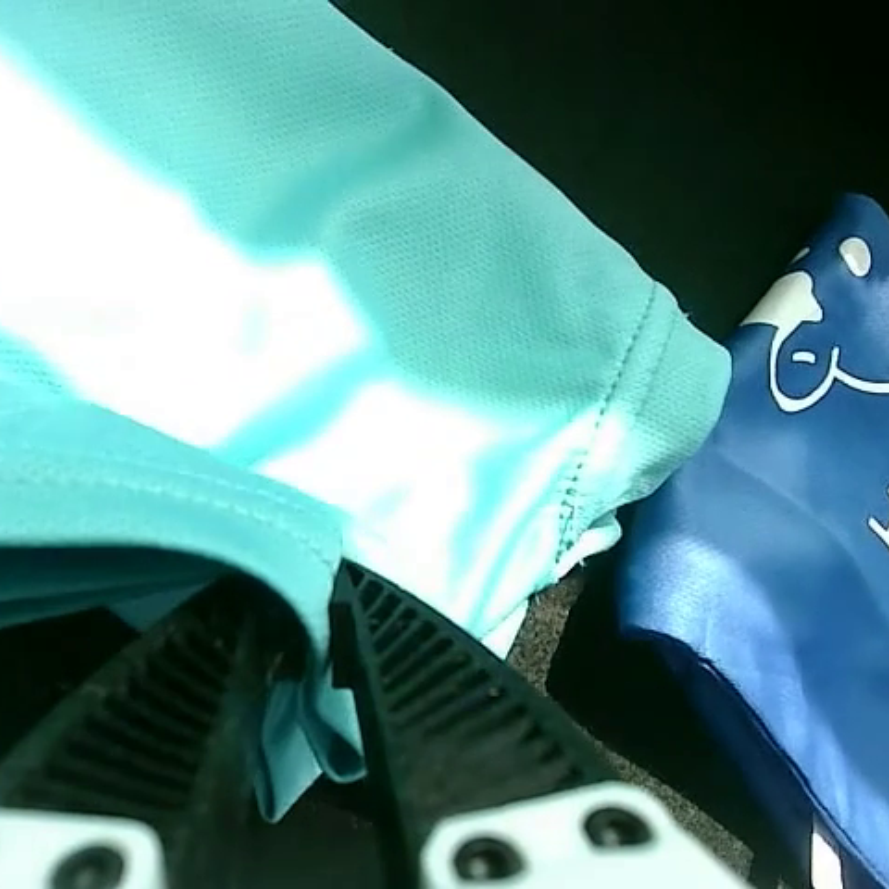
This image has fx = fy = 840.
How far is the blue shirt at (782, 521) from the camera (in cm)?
21.3
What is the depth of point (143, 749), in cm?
8.8
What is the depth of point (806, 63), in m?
0.258
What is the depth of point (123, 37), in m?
0.168
